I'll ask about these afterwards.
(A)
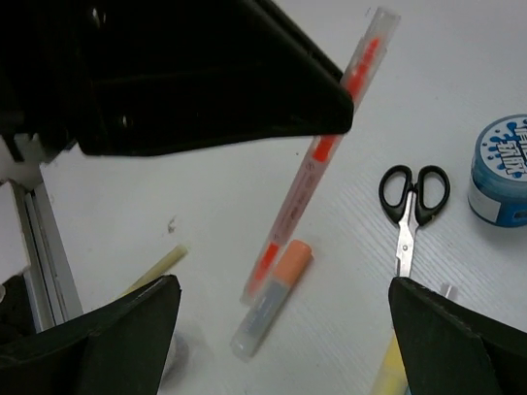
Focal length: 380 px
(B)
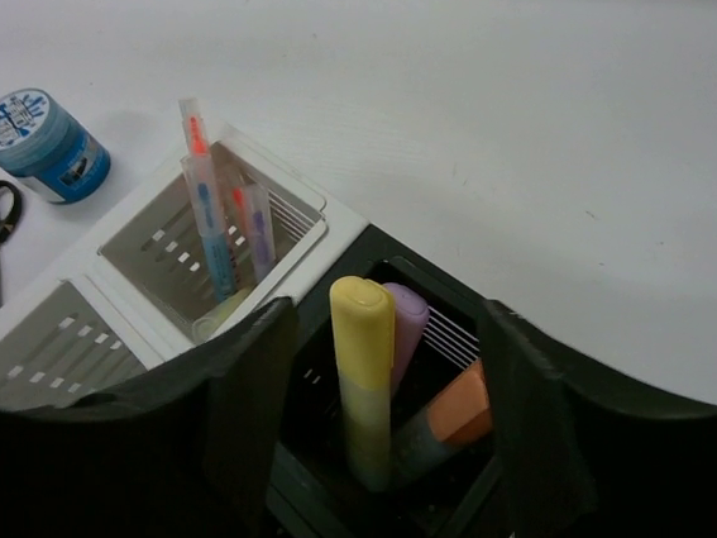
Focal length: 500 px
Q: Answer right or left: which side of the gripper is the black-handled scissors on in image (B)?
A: left
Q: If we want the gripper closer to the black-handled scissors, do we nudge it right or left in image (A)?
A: right
